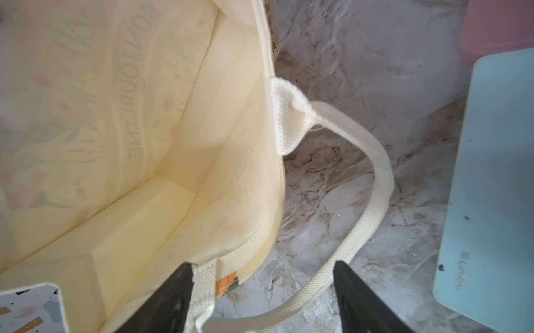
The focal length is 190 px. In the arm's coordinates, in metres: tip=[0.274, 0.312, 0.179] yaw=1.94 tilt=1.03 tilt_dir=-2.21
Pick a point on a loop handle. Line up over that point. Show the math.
Loop handle: pixel (372, 201)
Where the gripper would land: (360, 255)
Gap right in the image ≈ 0.022 m
Gap up in the image ≈ 0.052 m
Image right, in the arm's axes = (cos(yaw), sin(yaw)) = (cos(1.94), sin(1.94)) = (-0.361, 0.933)
Image up, in the arm's axes = (-sin(yaw), cos(yaw)) = (-0.933, -0.361)
Move = gap right × image right + gap up × image up = 0.022 × (-0.361, 0.933) + 0.052 × (-0.933, -0.361) = (-0.056, 0.002) m
New position = tip + move = (0.274, 0.312) + (-0.056, 0.002) = (0.218, 0.314) m
Distance to move = √((-0.056)² + 0.002²) = 0.056 m
Lined up to begin with (within 0.02 m)? 0.056 ≥ 0.02, so no
